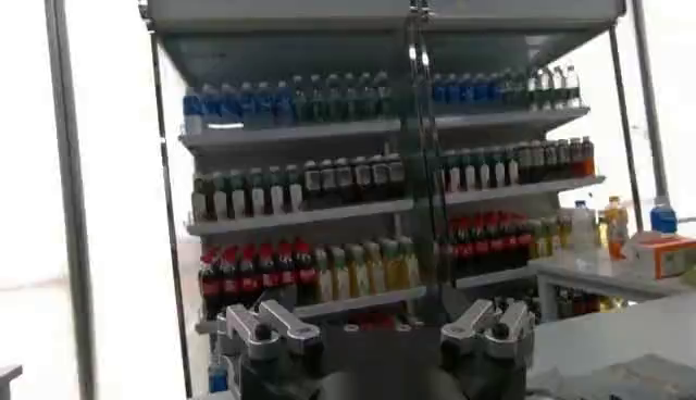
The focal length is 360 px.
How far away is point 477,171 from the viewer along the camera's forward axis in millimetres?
1597

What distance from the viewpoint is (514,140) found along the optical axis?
77.00 inches

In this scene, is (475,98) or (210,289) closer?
(210,289)

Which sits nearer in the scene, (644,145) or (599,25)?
(599,25)

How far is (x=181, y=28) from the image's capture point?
1.217 meters

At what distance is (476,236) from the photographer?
5.087 ft

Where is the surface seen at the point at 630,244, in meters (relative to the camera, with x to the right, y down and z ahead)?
(0.835, 0.116, 1.055)

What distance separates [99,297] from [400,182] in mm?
1592

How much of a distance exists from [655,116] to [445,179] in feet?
6.738

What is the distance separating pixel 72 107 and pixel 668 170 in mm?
3767

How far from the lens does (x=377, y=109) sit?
155.7cm

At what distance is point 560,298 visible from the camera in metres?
1.561

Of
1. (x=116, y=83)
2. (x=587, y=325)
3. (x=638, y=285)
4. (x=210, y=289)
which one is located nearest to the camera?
(x=587, y=325)

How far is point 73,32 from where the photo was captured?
5.954 feet

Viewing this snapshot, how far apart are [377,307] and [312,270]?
0.383 metres

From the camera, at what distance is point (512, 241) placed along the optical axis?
156.5cm

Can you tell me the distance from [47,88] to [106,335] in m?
1.272

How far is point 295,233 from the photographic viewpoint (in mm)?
1712

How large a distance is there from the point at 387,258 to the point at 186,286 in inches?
31.10

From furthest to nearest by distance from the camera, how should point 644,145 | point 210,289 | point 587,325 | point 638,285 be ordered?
point 644,145 > point 210,289 > point 638,285 > point 587,325

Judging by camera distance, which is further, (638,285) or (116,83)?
(116,83)

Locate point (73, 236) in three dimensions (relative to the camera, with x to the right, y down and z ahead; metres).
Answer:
(-1.362, 0.156, 1.759)

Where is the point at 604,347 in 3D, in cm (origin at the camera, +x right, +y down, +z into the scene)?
(43.5, 24.3, 60.6)
